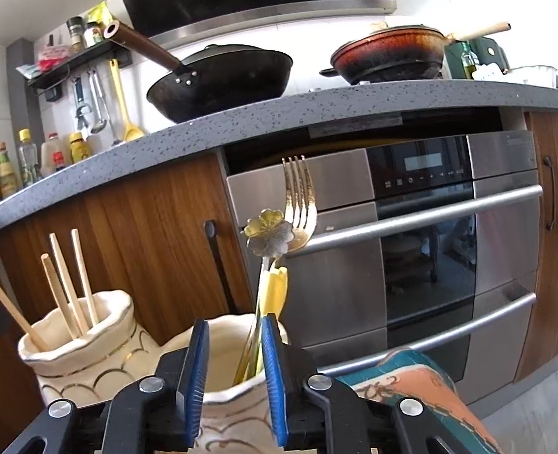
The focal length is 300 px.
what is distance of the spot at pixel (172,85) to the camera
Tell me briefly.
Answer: Estimated at 21.5 inches.
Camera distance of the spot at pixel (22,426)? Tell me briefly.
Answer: Around 12.3 inches.
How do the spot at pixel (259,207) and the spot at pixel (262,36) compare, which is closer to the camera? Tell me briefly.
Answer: The spot at pixel (259,207) is closer.
